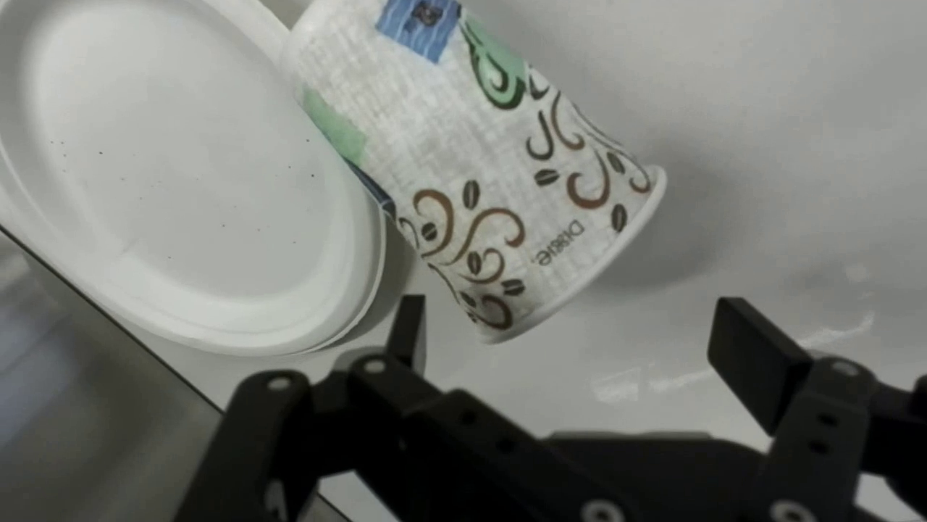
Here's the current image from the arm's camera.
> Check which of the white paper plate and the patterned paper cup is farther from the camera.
the white paper plate
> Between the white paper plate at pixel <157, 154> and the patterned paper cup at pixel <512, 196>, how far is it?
approximately 21.4cm
